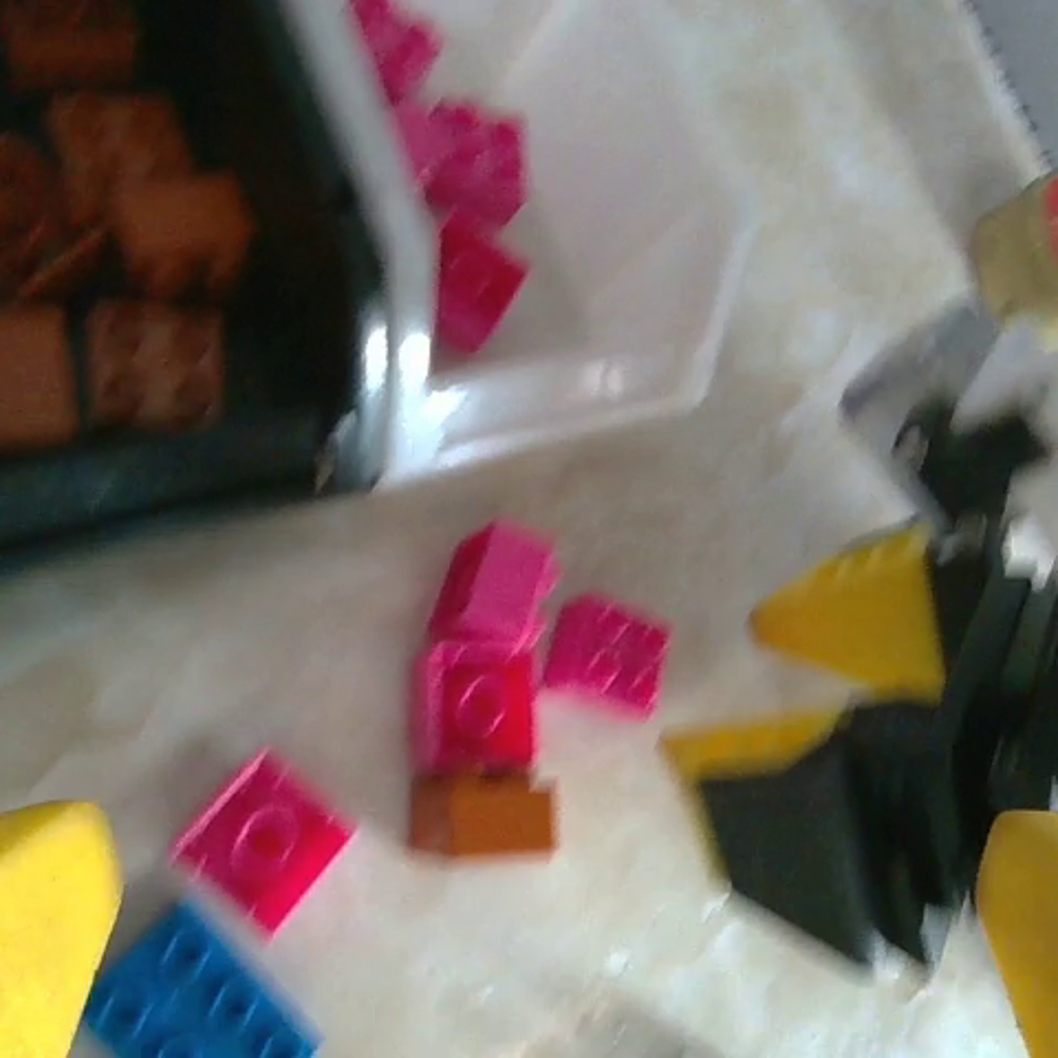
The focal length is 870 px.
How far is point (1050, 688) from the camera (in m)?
0.169
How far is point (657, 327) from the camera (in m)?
0.289
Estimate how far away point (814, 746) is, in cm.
18.0
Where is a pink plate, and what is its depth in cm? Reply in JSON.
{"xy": [263, 834], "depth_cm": 20.7}
